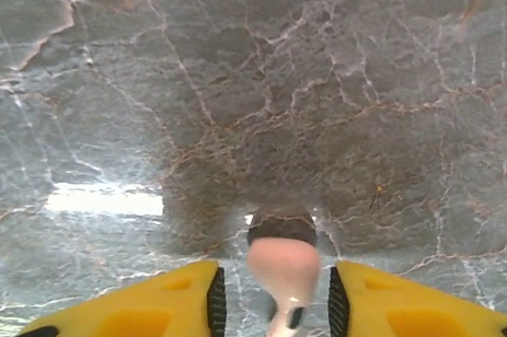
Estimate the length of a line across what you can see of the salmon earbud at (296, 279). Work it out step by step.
Physical size ≈ 1.3 cm
Edges: (258, 280), (318, 279)
Size in the image = √((318 - 258)² + (280 - 279)²) = 60 px
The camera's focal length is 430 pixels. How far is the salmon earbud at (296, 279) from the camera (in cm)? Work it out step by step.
Depth = focal length · physical size / size in the image = 430 · 1.3 / 60 = 9.3 cm
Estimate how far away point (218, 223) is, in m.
0.099
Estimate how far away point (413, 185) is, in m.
0.095
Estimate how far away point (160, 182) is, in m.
0.096
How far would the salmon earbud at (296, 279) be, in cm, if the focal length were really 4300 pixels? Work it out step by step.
Depth = focal length · physical size / size in the image = 4300 · 1.3 / 60 = 93.2 cm
